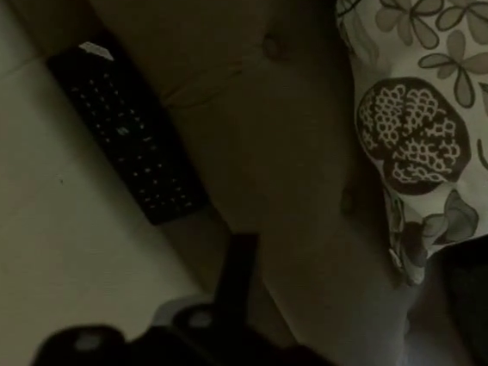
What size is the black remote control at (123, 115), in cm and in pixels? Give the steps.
True size ≈ 15.8 cm
Edge pixels: (78, 46), (188, 214)
Size in the image = √((188 − 78)² + (214 − 46)²) = 201 px
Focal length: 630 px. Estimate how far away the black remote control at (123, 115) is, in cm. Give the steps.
Distance = focal length × true size ÷ size in the image = 630 × 15.8 ÷ 201 = 49.5 cm
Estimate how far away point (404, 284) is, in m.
0.606
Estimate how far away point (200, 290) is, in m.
0.625
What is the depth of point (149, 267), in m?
0.569
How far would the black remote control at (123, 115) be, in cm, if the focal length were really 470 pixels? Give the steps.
Distance = focal length × true size ÷ size in the image = 470 × 15.8 ÷ 201 = 36.9 cm
